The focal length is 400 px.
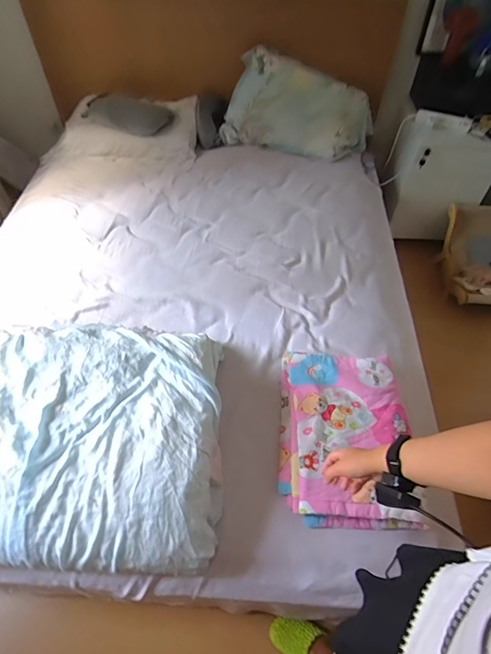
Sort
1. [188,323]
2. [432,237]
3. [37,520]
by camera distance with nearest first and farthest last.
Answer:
[37,520]
[188,323]
[432,237]

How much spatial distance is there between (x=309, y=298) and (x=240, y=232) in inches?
17.44

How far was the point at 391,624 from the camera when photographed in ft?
2.019

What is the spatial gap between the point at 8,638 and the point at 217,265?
4.338 feet

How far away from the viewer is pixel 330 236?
1.572 meters

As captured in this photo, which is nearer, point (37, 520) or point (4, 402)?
point (37, 520)

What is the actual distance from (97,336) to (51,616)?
0.920 meters

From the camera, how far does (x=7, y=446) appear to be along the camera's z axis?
2.803ft

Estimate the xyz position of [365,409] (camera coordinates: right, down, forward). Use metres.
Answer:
(0.319, 0.221, 1.073)

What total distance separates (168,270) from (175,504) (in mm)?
862

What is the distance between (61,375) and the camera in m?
0.924

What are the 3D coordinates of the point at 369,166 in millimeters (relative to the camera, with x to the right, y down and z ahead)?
(625, -812, 2025)

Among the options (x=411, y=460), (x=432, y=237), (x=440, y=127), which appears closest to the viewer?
(x=411, y=460)

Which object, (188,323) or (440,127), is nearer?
(188,323)

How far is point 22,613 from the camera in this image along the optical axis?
1.221 metres

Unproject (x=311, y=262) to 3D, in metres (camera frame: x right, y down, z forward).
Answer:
(0.245, -0.238, 1.484)

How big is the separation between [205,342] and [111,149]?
1338 millimetres

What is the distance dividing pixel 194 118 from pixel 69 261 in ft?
3.394

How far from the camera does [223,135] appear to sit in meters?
2.059

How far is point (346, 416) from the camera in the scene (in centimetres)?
105.1

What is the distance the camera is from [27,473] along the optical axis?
0.831 m

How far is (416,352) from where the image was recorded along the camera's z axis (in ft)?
4.531

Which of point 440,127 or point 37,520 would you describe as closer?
point 37,520
